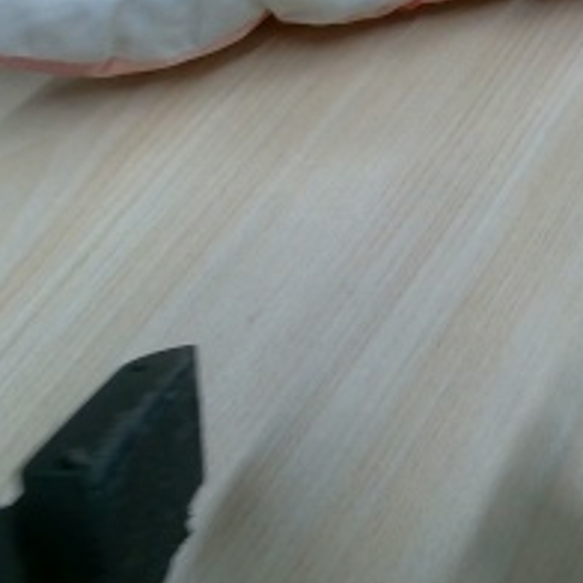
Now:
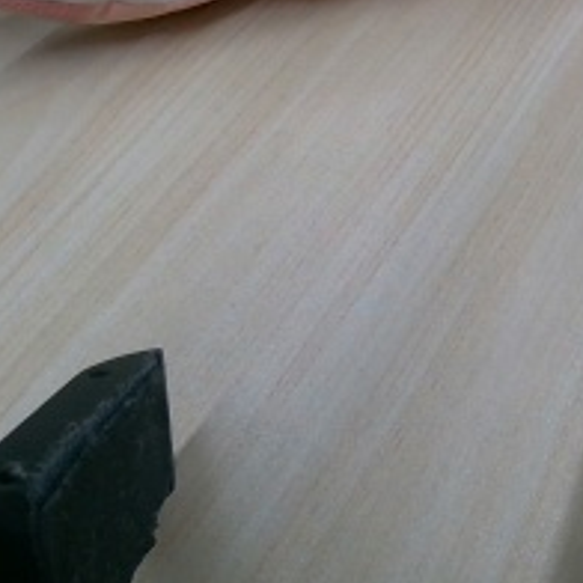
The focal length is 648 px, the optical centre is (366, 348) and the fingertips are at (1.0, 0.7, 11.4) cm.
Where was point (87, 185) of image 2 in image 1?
[88, 246]
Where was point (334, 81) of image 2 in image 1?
[332, 140]
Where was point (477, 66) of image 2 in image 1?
[474, 127]
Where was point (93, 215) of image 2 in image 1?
[94, 278]
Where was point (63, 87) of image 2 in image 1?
[65, 138]
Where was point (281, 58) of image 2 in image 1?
[281, 111]
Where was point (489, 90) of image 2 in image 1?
[484, 154]
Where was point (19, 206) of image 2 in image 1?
[22, 266]
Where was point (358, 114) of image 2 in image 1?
[354, 177]
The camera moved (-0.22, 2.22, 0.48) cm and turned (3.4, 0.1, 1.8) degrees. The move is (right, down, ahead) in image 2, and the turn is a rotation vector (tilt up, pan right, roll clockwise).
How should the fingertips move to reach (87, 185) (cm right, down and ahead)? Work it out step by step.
Same point in image 1: (88, 246)
Lens distortion: small
With the camera's turn undone = (88, 246) rotated by (-3.4, -0.1, -1.8) degrees = (86, 294)
Shift in y = 294 - 185 = 109 px
Pixels from centre = 294 - 348 = -54 px
Depth = (focal length * move down - pixels from centre * move ahead) / shift = (648 * 2.22 - (-54) * 0.48) / 109 = (1438.56 - (-25.92)) / 109 = 1464.48 / 109 = 13.4 cm
Right of the camera = (x - centre x) * depth / focal length = (87 - 366) * 13.4 / 648 = -5.8 cm
Down from the camera = (y - centre y) * depth / focal length = (185 - 348) * 13.4 / 648 = -3.4 cm
Offset = (right, down, depth) - fingertips = (-5.8, -3.4, 13.4) - (1.0, 0.7, 11.4) = (-6.8, -4.1, 2.0) cm
Between the fingers? no
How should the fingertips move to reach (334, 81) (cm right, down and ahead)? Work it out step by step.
Same point in image 1: (332, 140)
Lens distortion: small
With the camera's turn undone = (332, 140) rotated by (-3.4, -0.1, -1.8) degrees = (326, 183)
Shift in y = 183 - 81 = 102 px
Pixels from centre = 183 - 348 = -165 px
Depth = (focal length * move down - pixels from centre * move ahead) / shift = (648 * 2.22 - (-165) * 0.48) / 102 = (1438.56 - (-79.2)) / 102 = 1517.76 / 102 = 14.9 cm
Right of the camera = (x - centre x) * depth / focal length = (334 - 366) * 14.9 / 648 = -0.7 cm
Down from the camera = (y - centre y) * depth / focal length = (81 - 348) * 14.9 / 648 = -6.1 cm
Offset = (right, down, depth) - fingertips = (-0.7, -6.1, 14.9) - (1.0, 0.7, 11.4) = (-1.7, -6.8, 3.5) cm
Between the fingers? no
